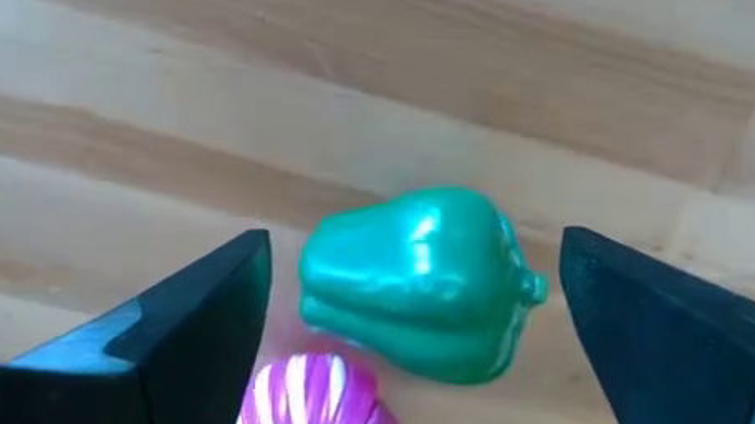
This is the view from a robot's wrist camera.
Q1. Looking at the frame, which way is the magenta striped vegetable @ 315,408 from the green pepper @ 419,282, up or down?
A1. Down

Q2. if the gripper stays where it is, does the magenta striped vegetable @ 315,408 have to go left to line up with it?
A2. No

